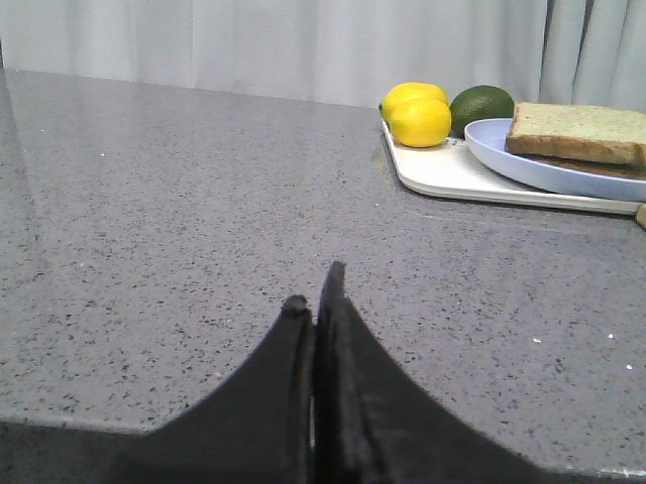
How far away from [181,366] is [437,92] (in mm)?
487

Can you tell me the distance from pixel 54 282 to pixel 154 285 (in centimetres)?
5.2

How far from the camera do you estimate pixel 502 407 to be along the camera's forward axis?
21.3cm

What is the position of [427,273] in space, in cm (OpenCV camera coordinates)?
(6.5, 3.4, 31.2)

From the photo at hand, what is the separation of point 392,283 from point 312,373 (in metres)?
0.198

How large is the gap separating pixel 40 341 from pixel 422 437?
21.4 cm

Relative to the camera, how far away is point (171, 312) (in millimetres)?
253

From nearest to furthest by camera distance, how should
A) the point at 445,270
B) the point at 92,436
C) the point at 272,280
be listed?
the point at 92,436 → the point at 272,280 → the point at 445,270

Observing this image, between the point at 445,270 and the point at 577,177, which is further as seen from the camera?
the point at 577,177

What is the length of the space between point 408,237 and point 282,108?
410 mm

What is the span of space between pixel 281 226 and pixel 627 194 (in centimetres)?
29.5

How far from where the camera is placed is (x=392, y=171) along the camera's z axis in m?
0.489

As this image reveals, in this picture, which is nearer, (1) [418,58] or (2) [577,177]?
(2) [577,177]

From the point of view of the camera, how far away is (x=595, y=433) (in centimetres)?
20.5

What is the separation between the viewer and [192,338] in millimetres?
236

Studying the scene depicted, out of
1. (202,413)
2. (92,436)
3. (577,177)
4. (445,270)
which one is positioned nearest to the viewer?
(202,413)

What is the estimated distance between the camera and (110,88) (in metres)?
0.719

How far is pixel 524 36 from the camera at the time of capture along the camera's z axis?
0.719 m

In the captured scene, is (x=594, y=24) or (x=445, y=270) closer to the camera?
(x=445, y=270)

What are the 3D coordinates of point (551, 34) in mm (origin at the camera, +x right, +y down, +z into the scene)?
(328, -267, 720)

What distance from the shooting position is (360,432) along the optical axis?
68 millimetres

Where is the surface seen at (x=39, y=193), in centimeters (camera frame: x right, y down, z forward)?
(-21.0, -2.0, 37.0)

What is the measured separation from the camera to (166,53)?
744 mm
